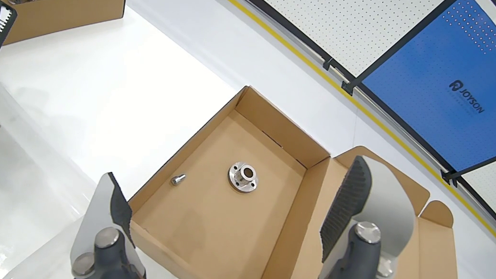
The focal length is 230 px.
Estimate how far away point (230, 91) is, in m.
0.47
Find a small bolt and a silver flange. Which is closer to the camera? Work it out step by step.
Small bolt: at (177, 180), depth ≈ 33.3 cm
Silver flange: at (242, 173), depth ≈ 37.7 cm
Depths: 33.3 < 37.7
Answer: small bolt
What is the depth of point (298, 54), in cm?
175.8
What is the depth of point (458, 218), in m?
1.72
